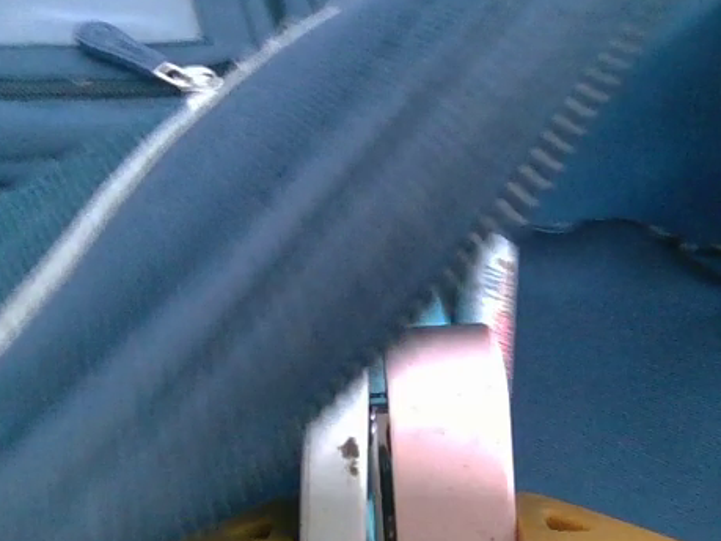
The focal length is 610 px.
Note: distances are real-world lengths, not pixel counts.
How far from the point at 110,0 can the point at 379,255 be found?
18.9 centimetres

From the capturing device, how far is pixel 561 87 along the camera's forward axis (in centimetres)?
7.2

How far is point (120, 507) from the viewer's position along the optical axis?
6.3 cm

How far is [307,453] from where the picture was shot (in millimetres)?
74

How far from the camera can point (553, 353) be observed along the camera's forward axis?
17.4 centimetres

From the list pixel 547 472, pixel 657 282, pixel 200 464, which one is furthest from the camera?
pixel 657 282

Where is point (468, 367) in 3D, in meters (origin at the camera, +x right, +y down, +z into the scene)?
(0.014, 0.013, 0.079)

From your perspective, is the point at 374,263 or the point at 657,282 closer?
the point at 374,263

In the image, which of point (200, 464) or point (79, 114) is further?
point (79, 114)

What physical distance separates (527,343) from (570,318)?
1.9 centimetres

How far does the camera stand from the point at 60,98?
0.617 ft

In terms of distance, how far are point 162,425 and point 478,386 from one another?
38mm

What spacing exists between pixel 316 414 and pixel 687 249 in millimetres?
169

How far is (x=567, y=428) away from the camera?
0.160m

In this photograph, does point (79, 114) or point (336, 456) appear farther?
point (79, 114)

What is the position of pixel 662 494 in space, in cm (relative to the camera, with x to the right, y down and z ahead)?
(8.0, 6.0, 15.4)

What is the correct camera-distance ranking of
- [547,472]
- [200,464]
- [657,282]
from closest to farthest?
1. [200,464]
2. [547,472]
3. [657,282]

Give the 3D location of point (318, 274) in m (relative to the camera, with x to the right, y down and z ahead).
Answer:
(-0.005, 0.001, 0.070)

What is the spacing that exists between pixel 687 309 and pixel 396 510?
154 mm

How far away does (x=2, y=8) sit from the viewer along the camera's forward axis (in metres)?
0.201

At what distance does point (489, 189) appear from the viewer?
2.77 inches

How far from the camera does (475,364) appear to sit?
7.9 centimetres
